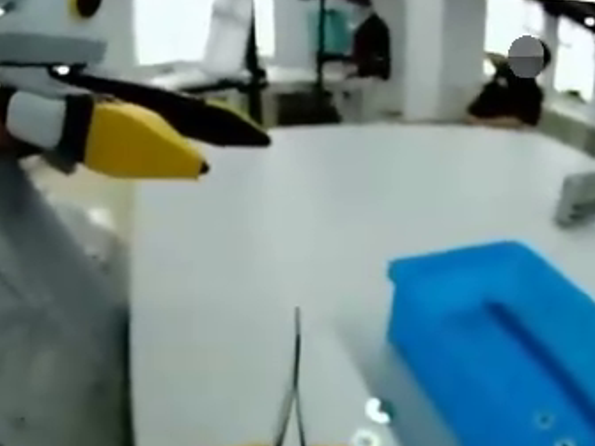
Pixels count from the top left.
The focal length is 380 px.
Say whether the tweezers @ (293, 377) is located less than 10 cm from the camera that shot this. No.
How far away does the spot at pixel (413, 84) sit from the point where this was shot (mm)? ~3769 mm.
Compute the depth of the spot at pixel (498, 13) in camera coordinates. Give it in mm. ~3815 mm.
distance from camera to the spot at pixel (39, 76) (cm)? ~13.9 cm.
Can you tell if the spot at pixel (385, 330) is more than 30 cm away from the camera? No.
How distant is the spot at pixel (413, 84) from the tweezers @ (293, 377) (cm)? ~411.6 cm.
